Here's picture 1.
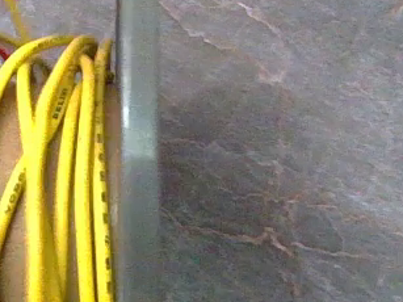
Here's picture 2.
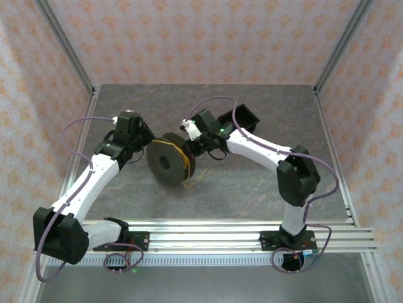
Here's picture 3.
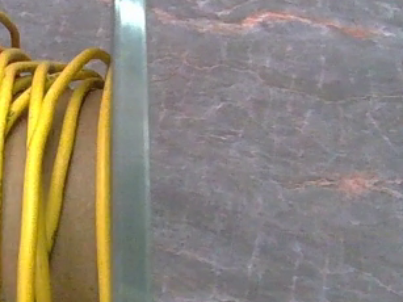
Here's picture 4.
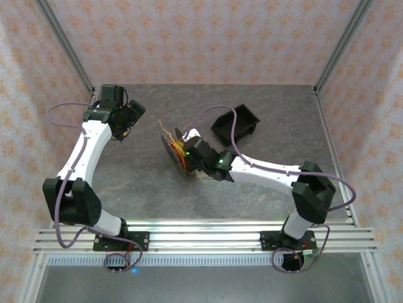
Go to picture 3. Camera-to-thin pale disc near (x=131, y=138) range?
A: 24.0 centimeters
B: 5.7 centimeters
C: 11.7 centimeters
B
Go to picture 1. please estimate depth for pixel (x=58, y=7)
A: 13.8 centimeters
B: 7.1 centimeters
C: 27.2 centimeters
C
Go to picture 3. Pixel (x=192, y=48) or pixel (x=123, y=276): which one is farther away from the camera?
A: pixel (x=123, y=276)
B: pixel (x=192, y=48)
B
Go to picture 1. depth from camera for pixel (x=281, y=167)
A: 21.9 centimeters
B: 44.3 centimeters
A
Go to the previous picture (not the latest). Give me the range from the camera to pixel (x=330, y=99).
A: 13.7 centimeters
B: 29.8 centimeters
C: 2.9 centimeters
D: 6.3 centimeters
B
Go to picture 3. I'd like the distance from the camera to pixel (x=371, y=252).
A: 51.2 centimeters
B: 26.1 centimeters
B
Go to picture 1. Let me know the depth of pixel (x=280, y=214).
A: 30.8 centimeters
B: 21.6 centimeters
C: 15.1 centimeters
B
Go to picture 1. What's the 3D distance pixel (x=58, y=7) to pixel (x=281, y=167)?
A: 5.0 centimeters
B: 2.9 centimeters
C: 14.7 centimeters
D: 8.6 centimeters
C
